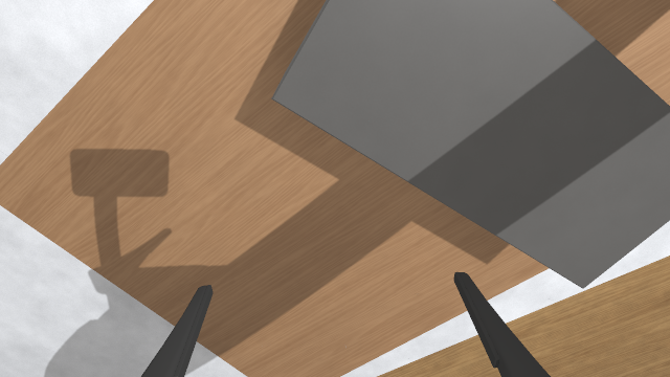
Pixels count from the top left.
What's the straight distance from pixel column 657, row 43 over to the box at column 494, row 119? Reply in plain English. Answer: Approximately 0.167 m.
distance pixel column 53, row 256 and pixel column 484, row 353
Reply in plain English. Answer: Looks like 1.937 m.
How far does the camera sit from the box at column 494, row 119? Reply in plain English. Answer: Roughly 0.203 m from the viewpoint.
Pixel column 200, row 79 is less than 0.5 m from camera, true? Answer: Yes.
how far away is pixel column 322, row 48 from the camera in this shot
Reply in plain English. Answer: Somewhere near 0.184 m.
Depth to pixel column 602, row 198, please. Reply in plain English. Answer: Around 0.228 m.
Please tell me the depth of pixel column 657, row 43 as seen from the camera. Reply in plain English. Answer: Its depth is about 0.262 m.
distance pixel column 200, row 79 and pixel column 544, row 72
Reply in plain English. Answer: I'd say 0.222 m.
